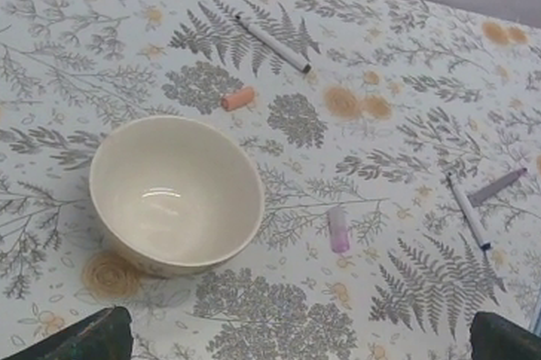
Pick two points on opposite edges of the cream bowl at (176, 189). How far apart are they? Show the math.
Real span ≈ 11.0 cm
Opposite edges: (104, 225), (248, 158)
Apparent span = √((248 − 104)² + (225 − 158)²) = 159 px
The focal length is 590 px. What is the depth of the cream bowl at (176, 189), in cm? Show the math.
Depth = focal length × real span ÷ apparent span = 590 × 11.0 ÷ 159 = 40.8 cm
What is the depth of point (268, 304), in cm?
44.9
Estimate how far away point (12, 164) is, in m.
0.417
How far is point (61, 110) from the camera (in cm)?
45.1
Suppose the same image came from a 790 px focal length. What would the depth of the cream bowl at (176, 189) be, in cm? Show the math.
Depth = focal length × real span ÷ apparent span = 790 × 11.0 ÷ 159 = 54.7 cm
